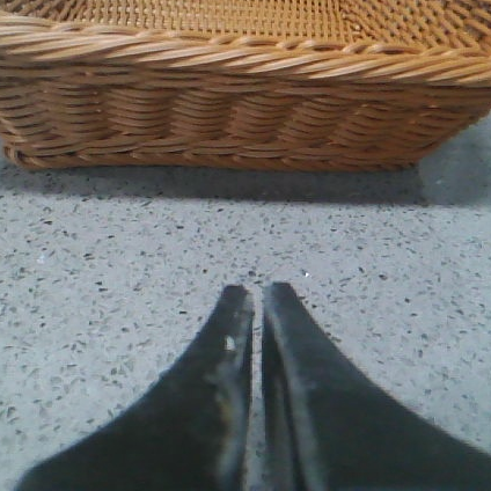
wrist-cam fingertip alignment to the brown basket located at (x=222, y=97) = Left 0.01 meters and up 0.03 meters.
